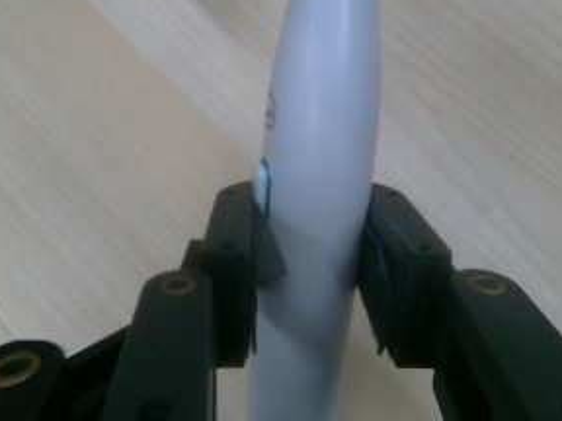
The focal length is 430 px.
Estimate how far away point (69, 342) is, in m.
0.170
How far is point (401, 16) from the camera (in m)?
0.174
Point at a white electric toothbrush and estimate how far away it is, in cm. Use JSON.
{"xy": [311, 182], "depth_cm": 8.2}
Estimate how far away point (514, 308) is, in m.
0.062
